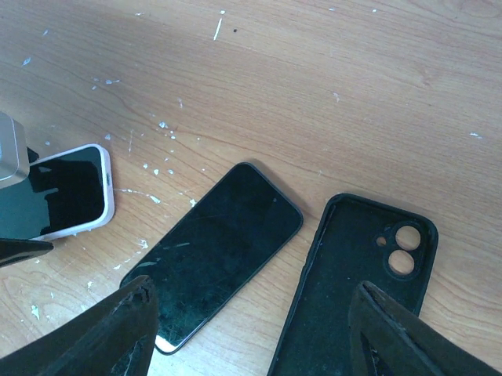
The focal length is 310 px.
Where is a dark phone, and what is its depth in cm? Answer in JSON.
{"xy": [225, 239], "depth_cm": 23.2}
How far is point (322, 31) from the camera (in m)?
0.265
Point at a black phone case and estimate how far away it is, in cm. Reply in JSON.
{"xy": [354, 221], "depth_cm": 21.7}
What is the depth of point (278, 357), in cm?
20.6
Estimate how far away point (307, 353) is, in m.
0.203
